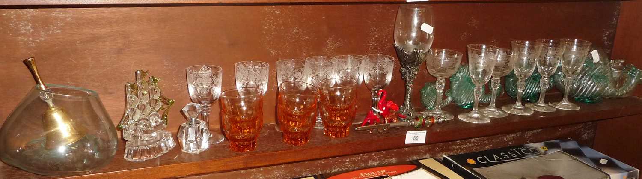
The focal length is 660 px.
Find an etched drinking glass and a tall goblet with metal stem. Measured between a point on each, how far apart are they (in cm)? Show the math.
Etched drinking glass: pixel (480, 77), depth ≈ 126.0 cm
Tall goblet with metal stem: pixel (412, 45), depth ≈ 123.5 cm
Gap in the image plane ≈ 14.5 cm
Depth gap = 126.0 − 123.5 = 2.5 cm
Distance = √(gap in the image plane² + depth gap²) = √(14.5² + 2.5²) = 14.7 cm
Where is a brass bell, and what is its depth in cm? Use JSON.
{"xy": [54, 116], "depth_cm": 101.0}
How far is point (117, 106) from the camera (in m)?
1.137
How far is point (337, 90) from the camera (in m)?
1.143
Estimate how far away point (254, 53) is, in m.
1.188
